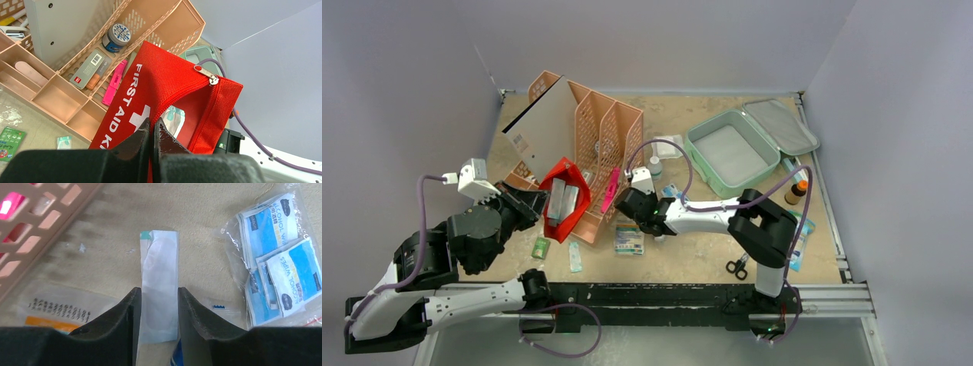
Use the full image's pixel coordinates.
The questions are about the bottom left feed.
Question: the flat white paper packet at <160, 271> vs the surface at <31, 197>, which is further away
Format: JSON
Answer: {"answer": "flat white paper packet at <160, 271>"}

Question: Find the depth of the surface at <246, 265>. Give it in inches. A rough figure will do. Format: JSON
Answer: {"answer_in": 7}

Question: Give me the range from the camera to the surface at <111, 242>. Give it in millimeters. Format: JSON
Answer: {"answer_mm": 161}

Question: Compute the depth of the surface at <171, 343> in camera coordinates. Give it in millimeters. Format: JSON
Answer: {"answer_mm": 175}

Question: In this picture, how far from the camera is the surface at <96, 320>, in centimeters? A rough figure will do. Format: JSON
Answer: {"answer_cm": 9}

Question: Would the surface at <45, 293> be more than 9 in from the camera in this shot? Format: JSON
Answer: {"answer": false}

